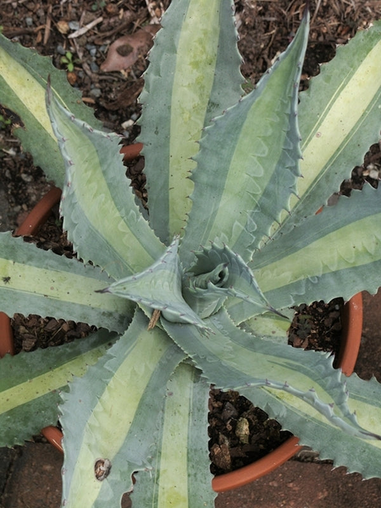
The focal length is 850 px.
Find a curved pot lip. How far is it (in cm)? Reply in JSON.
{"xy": [291, 443], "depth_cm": 70.0}
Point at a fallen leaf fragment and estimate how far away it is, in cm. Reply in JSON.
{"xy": [129, 49], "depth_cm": 82.9}
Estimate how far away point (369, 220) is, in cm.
59.8
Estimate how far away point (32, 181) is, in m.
0.816
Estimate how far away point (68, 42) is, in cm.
83.4
